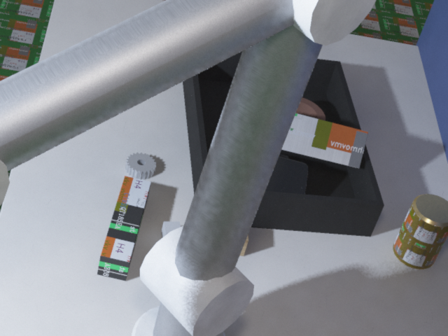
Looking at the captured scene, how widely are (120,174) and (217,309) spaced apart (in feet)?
1.525

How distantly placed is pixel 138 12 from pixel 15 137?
1159mm

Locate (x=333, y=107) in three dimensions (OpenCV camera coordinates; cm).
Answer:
(21.1, -11.7, 187.9)

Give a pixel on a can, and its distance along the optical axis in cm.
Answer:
[423,232], 155.8 cm

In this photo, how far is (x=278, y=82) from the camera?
3.426ft

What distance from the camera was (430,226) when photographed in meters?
1.546

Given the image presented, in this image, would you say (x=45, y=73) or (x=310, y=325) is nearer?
(x=45, y=73)

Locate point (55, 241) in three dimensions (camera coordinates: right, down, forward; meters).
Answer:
(-0.258, 0.113, 1.496)

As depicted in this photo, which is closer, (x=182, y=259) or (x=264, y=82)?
(x=264, y=82)

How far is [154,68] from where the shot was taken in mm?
929

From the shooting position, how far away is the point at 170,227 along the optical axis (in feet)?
5.031

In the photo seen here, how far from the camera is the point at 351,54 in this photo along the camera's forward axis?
206.4 cm

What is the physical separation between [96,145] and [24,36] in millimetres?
1812

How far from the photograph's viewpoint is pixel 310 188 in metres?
1.707

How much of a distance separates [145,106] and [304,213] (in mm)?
385

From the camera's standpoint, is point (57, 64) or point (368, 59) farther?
point (368, 59)

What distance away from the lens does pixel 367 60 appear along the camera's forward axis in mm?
2058

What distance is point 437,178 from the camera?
71.17 inches
